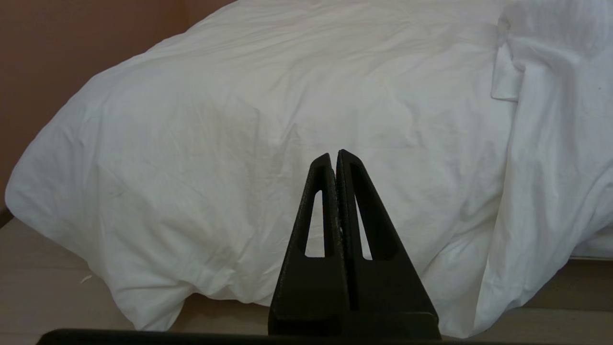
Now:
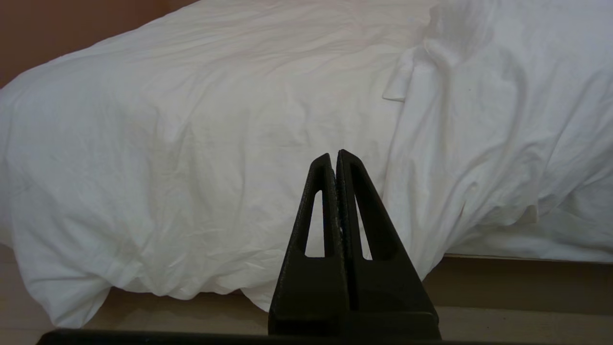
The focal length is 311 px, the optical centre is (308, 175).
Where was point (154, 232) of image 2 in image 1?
[253, 238]
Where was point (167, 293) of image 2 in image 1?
[256, 300]
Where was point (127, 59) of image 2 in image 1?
[209, 60]
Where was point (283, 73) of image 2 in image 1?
[382, 73]
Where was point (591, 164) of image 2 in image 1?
out of view
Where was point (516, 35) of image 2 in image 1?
out of view
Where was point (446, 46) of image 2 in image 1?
[552, 44]
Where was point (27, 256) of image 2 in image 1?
[116, 263]
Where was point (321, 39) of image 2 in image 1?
[393, 38]
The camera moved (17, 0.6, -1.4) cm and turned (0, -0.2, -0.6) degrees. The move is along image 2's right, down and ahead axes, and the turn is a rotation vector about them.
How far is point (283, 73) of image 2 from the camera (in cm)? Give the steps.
Same point in image 1: (382, 73)
Lens distortion: small
Without the rotation = (382, 73) rotated by (0, 0.2, 0.6) degrees = (384, 74)
Shift in x = 384 − 283 = 101 px
Pixels from centre = 384 − 308 = 76 px
Depth = (focal length × move right − pixels from centre × move ahead) / shift = (311 × 17 − 76 × (-1.4)) / 101 = (5287 − (-106.4)) / 101 = 5393.4 / 101 = 53.4 cm
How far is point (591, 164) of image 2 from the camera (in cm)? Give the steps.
Same point in image 1: out of view, so can't triangulate
Depth by eye ≈ 39.4 cm
